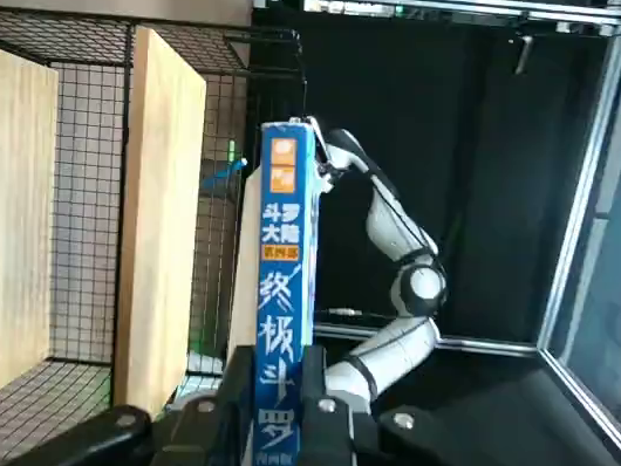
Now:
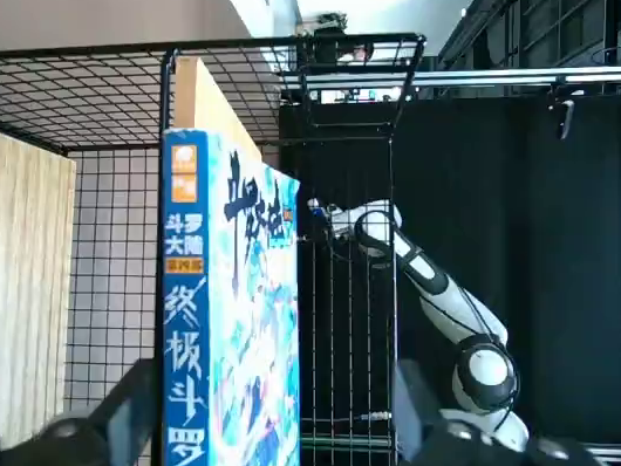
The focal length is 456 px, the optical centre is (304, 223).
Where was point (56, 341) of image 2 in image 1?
[46, 209]
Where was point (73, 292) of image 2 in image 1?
[57, 175]
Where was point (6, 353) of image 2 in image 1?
[12, 215]
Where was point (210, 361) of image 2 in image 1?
moved
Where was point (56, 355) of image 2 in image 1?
[46, 220]
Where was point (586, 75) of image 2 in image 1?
[550, 12]
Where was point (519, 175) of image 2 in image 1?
[472, 103]
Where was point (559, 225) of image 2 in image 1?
[500, 154]
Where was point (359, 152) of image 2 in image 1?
[326, 65]
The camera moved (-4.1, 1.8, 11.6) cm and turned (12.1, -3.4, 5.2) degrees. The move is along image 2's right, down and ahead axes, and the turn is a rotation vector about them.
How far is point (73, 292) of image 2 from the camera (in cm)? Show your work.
Match in image 1: (57, 175)
Lens distortion: small
With the camera's turn undone = (57, 175) rotated by (-12.1, 3.4, -5.2) degrees = (91, 292)
Disparity in x = 91 - 73 = 18 px
Pixels from centre = 91 - 304 = -213 px
Depth = (focal length * move right - pixels from centre * move ahead) / disparity = (456 * (-4.1) - (-213) * 11.6) / 18 = (-1869.6 - (-2470.8)) / 18 = 601.2 / 18 = 33.4 cm
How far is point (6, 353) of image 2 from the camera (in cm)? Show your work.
Match in image 1: (12, 215)
Lens distortion: small
With the camera's turn undone = (12, 215) rotated by (-12.1, 3.4, -5.2) degrees = (47, 336)
Disparity in x = 47 - 6 = 41 px
Pixels from centre = 47 - 304 = -257 px
Depth = (focal length * move right - pixels from centre * move ahead) / disparity = (456 * (-4.1) - (-257) * 11.6) / 41 = (-1869.6 - (-2981.2)) / 41 = 1111.6 / 41 = 27.1 cm
